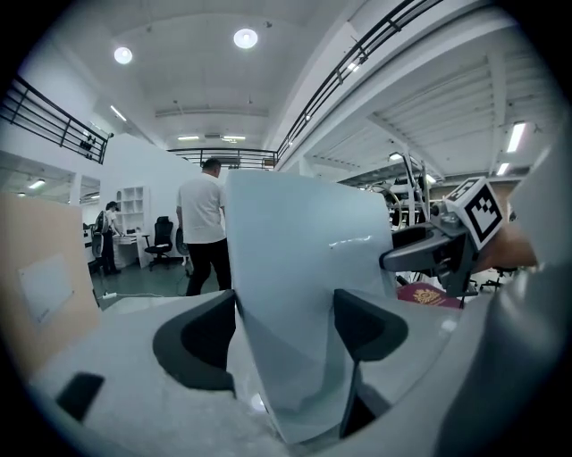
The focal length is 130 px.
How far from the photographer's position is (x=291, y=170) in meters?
3.837

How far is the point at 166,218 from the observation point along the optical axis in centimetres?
266.9

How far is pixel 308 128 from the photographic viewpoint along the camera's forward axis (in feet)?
7.439

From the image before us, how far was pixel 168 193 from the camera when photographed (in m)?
2.760

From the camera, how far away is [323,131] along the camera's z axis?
200.8cm

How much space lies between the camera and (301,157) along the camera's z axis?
9.556 feet

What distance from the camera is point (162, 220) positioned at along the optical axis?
102.79 inches

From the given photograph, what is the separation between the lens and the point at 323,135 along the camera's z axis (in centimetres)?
206.0

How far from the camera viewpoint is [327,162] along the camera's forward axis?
3.475 metres
